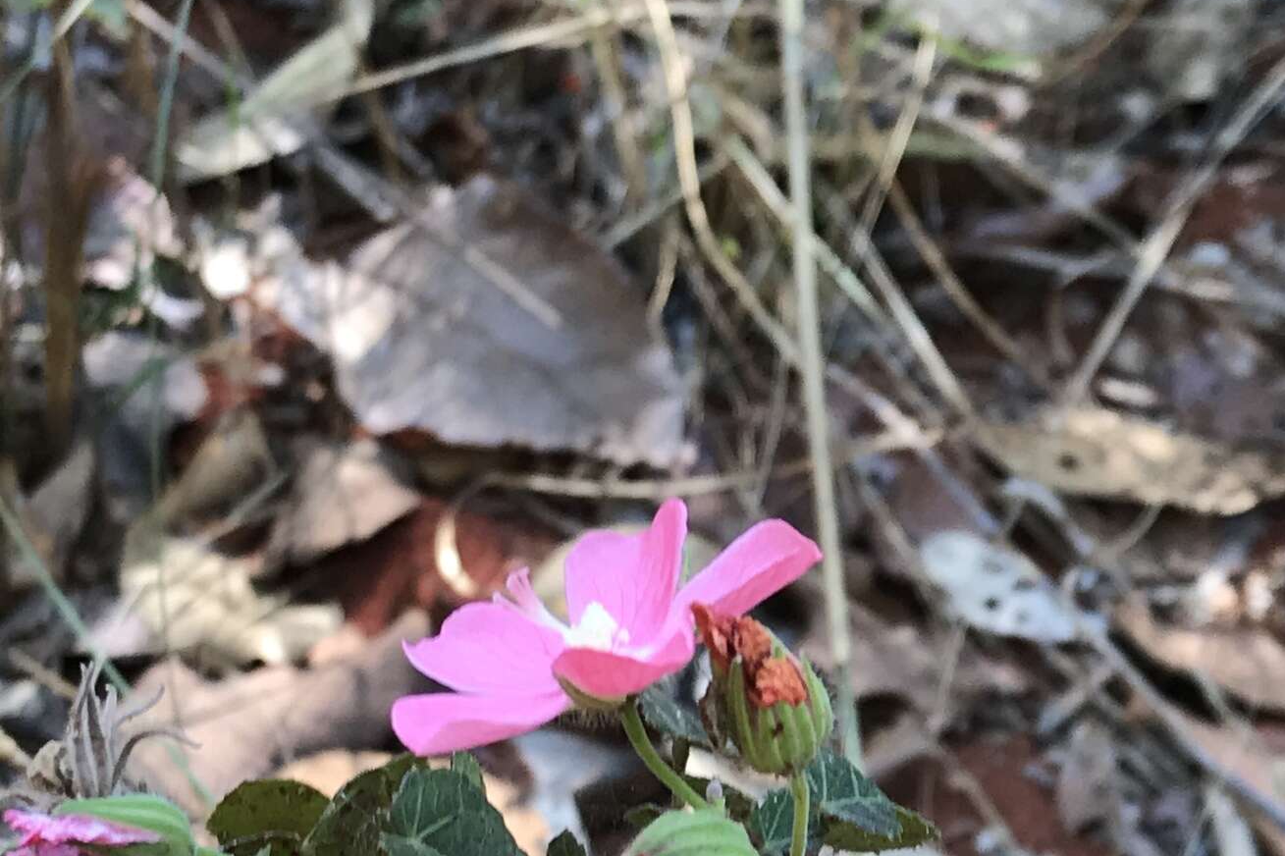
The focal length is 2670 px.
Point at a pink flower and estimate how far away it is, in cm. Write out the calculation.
Pixel: (594, 638)
Endpoints: (393, 722), (799, 534)
Size in pixels = √((799 - 393)² + (722 - 534)²) = 447 px
Actual size ≈ 5.2 cm
Depth = focal length · actual size / size in pixels = 2670 · 5.2 / 447 = 31.1 cm
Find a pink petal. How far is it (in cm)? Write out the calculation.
Pixel: (467, 721)
Endpoints: (393, 728), (567, 707)
Size in pixels = √((567 - 393)² + (728 - 707)²) = 175 px
Actual size ≈ 2.0 cm
Depth = focal length · actual size / size in pixels = 2670 · 2.0 / 175 = 30.5 cm
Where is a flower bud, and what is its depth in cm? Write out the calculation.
Pixel: (765, 696)
Endpoints: (704, 608), (805, 767)
Size in pixels = √((805 - 704)² + (767 - 608)²) = 188 px
Actual size ≈ 2.1 cm
Depth = focal length · actual size / size in pixels = 2670 · 2.1 / 188 = 29.8 cm
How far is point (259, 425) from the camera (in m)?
0.74
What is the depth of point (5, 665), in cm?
64.7
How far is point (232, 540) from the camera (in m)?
0.71
